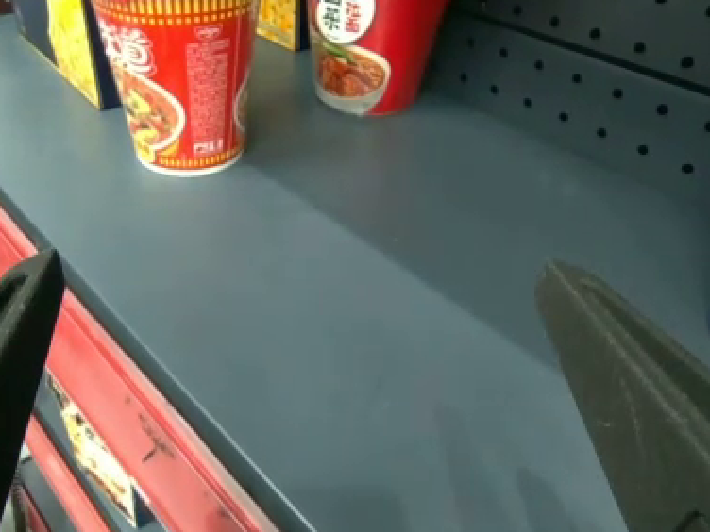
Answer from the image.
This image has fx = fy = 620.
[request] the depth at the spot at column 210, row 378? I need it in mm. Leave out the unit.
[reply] 251
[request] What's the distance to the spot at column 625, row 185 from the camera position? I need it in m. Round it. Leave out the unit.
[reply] 0.38
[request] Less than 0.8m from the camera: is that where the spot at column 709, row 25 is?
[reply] Yep.
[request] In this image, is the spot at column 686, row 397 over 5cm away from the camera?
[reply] Yep.
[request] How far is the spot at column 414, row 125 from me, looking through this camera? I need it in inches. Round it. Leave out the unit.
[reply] 17
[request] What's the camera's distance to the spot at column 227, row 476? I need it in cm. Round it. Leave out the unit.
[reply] 22
